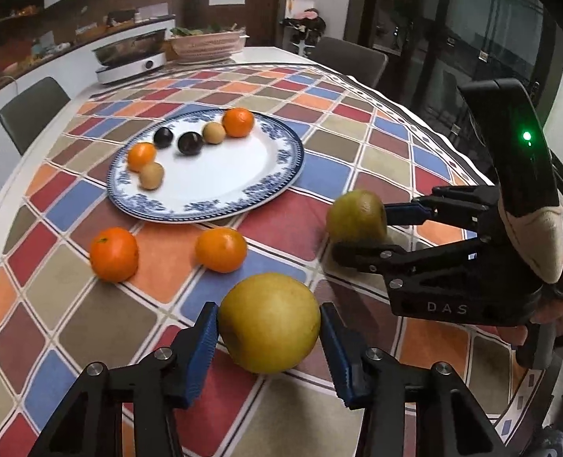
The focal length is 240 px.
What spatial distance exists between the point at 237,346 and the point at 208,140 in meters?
0.24

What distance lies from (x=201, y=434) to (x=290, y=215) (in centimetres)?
17.7

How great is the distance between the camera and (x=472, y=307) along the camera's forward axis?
0.08m

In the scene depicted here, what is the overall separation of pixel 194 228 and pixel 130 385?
14.4 centimetres

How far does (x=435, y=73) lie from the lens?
982 millimetres

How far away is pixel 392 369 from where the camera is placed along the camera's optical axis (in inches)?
2.48

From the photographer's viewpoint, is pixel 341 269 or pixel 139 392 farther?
pixel 341 269

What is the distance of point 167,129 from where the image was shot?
253mm

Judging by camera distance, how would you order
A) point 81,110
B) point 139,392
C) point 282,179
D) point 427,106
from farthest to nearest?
point 427,106
point 81,110
point 282,179
point 139,392

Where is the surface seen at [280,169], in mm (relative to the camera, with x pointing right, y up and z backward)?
(-1, 57, -230)

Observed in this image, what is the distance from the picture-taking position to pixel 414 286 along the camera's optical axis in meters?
0.10

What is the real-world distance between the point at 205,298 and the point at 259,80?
50.1cm

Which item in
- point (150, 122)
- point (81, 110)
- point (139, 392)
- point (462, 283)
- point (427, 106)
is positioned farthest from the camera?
point (427, 106)

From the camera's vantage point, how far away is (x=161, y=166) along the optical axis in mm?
208

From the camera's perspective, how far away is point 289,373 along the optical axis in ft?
0.41

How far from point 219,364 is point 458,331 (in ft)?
0.61

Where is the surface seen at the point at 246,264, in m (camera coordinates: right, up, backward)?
(-0.025, -0.026, -0.172)

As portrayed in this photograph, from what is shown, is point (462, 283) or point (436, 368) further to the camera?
point (462, 283)

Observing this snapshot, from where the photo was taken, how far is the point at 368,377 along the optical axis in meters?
0.07

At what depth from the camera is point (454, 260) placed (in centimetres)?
10.4

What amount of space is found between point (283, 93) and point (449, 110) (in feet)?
3.96

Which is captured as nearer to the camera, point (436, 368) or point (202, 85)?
point (436, 368)

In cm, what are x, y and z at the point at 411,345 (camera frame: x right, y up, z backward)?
(9.4, -8.1, -14.0)
